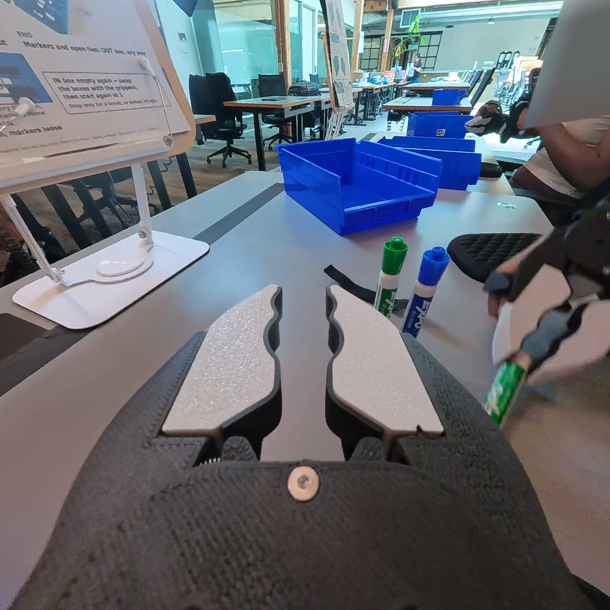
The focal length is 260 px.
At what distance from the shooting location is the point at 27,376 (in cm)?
25.3

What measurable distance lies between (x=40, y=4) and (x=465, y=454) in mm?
465

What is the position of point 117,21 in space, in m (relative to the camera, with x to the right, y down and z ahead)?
(-0.212, -0.320, 0.294)

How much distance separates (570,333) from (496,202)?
0.498m

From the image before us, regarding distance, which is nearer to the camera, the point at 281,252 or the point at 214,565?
the point at 214,565

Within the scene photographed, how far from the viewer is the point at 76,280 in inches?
14.21

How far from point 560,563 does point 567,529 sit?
0.646 ft

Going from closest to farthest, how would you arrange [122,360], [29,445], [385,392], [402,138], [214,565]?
[214,565] < [385,392] < [29,445] < [122,360] < [402,138]

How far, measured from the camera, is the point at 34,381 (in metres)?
0.249

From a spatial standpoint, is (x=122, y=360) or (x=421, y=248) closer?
(x=122, y=360)

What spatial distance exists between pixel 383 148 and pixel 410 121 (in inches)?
46.21

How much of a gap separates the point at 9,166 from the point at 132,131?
13.3 cm

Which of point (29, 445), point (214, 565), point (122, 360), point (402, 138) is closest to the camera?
point (214, 565)

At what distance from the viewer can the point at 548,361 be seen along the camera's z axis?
0.691ft

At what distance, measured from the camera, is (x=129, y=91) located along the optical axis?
0.306 meters

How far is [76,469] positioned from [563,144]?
1226 mm

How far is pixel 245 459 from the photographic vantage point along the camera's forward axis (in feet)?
0.186

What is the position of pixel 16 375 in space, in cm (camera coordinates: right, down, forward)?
(-28.4, 6.9, 25.5)

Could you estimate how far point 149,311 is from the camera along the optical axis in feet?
1.060

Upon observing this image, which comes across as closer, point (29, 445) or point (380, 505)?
point (380, 505)

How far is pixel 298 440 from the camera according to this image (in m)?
0.206

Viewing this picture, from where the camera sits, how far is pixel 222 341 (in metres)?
0.090

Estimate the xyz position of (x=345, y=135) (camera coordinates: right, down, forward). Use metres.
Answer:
(0.233, -0.969, 1.488)
